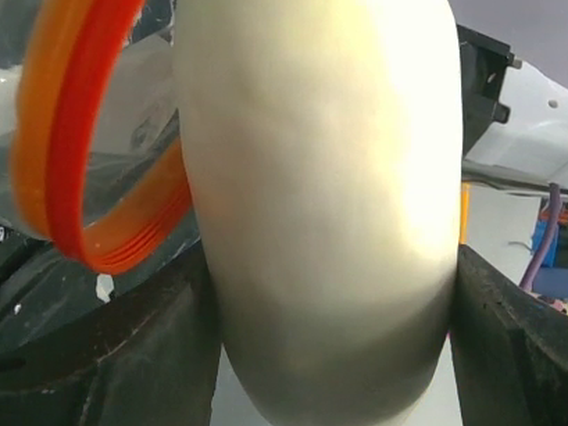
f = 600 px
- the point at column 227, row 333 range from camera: 130 mm
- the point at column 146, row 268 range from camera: 339 mm
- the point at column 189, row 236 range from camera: 367 mm
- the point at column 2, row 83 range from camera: 225 mm
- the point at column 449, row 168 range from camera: 108 mm
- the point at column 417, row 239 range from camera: 106 mm
